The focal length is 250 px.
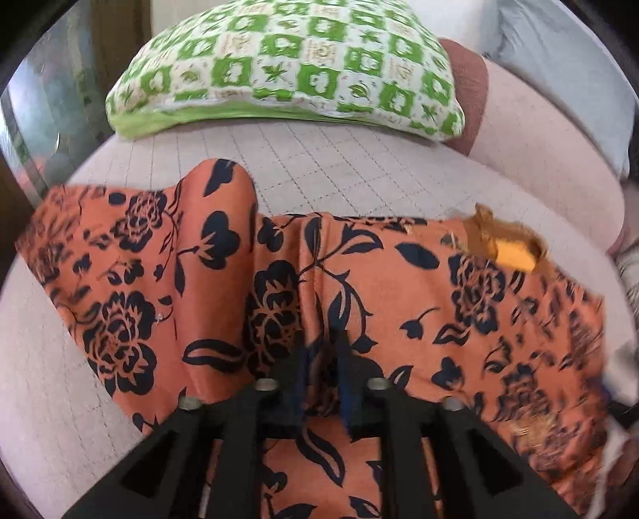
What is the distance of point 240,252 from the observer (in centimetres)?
11.8

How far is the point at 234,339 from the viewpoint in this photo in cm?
11.0

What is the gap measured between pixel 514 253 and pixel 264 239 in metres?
0.245

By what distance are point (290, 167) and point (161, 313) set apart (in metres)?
0.191

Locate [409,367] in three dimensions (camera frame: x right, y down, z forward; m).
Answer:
(0.049, 0.051, 0.119)

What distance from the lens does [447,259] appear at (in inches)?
6.00

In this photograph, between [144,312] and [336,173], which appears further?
[336,173]

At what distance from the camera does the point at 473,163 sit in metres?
0.350

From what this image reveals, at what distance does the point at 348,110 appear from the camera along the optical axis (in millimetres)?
262

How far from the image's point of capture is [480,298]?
0.496 ft

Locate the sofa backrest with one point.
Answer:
[539,144]

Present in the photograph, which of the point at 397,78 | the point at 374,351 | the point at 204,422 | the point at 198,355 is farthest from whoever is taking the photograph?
the point at 397,78

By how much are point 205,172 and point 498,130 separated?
0.511 meters

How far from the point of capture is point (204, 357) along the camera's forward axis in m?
0.099

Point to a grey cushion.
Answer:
(559, 60)

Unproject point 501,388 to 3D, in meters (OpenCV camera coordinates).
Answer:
(0.125, 0.079, 0.119)

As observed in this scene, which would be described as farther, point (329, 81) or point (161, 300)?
point (329, 81)

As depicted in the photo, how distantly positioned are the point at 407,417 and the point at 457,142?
493mm

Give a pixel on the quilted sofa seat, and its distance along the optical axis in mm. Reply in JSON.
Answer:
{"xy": [320, 168], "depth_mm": 248}

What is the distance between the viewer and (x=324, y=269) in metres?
0.127
